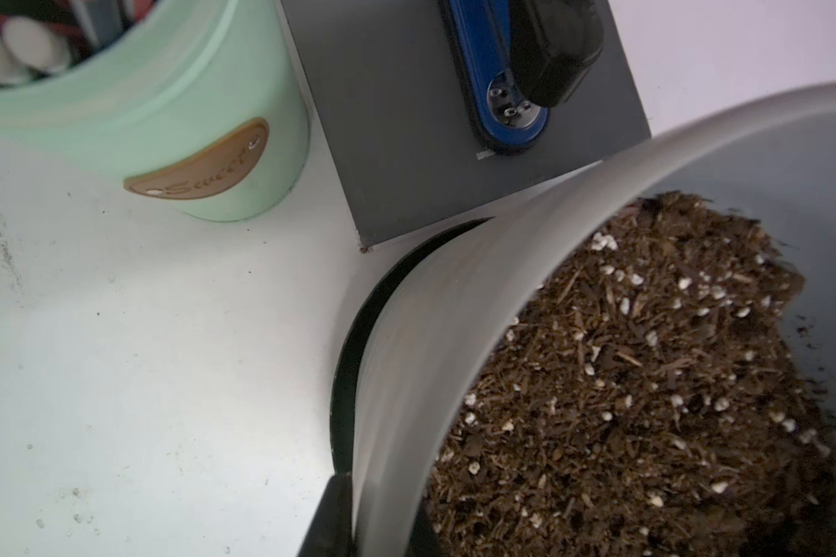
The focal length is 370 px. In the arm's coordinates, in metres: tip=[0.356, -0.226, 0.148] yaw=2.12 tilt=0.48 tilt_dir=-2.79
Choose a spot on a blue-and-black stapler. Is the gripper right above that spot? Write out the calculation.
Blue-and-black stapler: at (519, 72)
Spot straight below the gripper: (373, 493)
Offset right in the image ≈ 0.069 m
Offset up in the image ≈ 0.135 m
Image right, in the arm's axes = (cos(yaw), sin(yaw)) = (cos(2.12), sin(2.12)) = (-0.522, 0.853)
Image up, in the arm's axes = (-sin(yaw), cos(yaw)) = (-0.853, -0.522)
Move = offset right × image right + offset up × image up = 0.069 × (-0.522, 0.853) + 0.135 × (-0.853, -0.522) = (-0.151, -0.012) m
Goal = tip + move = (0.356, -0.226) + (-0.151, -0.012) = (0.205, -0.238) m
Length of the move = √((-0.151)² + (-0.012)²) = 0.151 m
Lined up (within 0.02 m)? 0.151 ≥ 0.02, so no
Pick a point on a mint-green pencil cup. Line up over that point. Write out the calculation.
Mint-green pencil cup: at (170, 130)
Spot straight below the gripper: (373, 493)
Offset right in the image ≈ -0.057 m
Offset up in the image ≈ 0.093 m
Image right, in the arm's axes = (cos(yaw), sin(yaw)) = (cos(2.12), sin(2.12)) = (-0.522, 0.853)
Image up, in the arm's axes = (-sin(yaw), cos(yaw)) = (-0.853, -0.522)
Move = offset right × image right + offset up × image up = -0.057 × (-0.522, 0.853) + 0.093 × (-0.853, -0.522) = (-0.050, -0.097) m
Goal = tip + move = (0.356, -0.226) + (-0.050, -0.097) = (0.306, -0.323) m
Length of the move = √((-0.050)² + (-0.097)²) = 0.109 m
Lined up before the move (within 0.02 m)? 0.109 ≥ 0.02, so no
